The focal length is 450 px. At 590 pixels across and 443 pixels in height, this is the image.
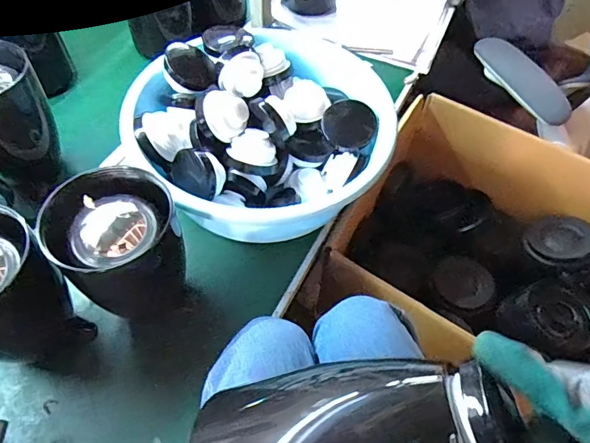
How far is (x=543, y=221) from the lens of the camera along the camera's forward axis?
826mm

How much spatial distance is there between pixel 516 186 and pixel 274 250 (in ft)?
1.65

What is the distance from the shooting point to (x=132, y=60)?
2.894 feet

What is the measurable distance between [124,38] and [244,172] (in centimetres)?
46.0

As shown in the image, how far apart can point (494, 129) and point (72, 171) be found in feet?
2.56

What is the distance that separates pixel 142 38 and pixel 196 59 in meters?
0.27

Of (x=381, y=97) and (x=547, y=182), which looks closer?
(x=381, y=97)

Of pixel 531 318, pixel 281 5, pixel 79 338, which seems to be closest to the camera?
pixel 79 338

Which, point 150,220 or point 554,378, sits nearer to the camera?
point 554,378

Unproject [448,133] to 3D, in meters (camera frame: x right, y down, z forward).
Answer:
(0.297, -0.170, 0.865)

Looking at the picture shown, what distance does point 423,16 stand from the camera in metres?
1.01

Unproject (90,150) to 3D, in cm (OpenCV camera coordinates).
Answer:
(-39.1, -13.6, 85.5)

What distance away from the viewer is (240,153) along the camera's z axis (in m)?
0.62

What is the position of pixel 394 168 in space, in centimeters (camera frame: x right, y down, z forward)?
(21.7, -11.5, 97.4)

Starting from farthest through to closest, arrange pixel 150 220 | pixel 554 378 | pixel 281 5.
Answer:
pixel 281 5 > pixel 150 220 > pixel 554 378

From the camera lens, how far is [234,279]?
2.098ft

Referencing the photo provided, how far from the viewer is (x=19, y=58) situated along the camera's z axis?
0.76 m

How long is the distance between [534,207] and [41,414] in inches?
34.36

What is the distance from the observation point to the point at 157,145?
587 mm

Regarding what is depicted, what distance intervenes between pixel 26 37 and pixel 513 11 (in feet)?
3.23

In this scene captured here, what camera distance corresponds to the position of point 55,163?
79.8 cm

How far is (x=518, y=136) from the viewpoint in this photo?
31.96 inches

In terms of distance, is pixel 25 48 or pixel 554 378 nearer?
pixel 554 378
